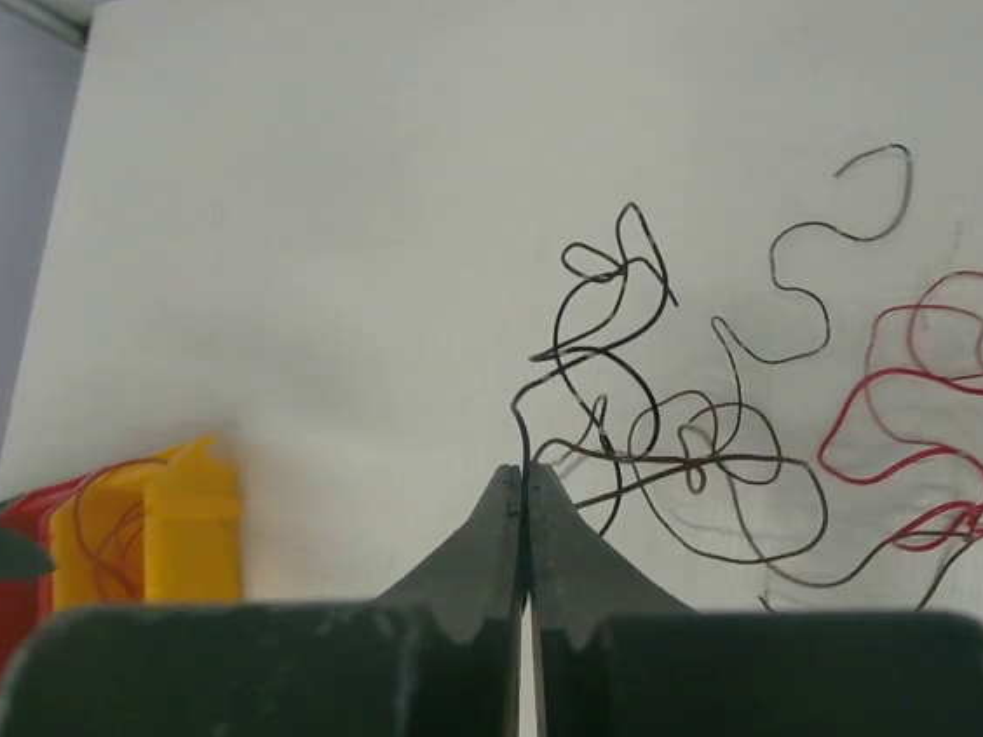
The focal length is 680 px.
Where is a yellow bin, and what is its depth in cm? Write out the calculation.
Pixel: (149, 528)
Edge pixels: (50, 528), (238, 519)
Span in the image = sqrt((238 - 50)**2 + (528 - 519)**2) = 188 px
Physical span ~ 13.1 cm
Depth = focal length * physical span / span in the image = 680 * 13.1 / 188 = 47.4 cm
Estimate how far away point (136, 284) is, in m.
0.62
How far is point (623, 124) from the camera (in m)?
0.41
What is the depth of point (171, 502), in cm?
46.4
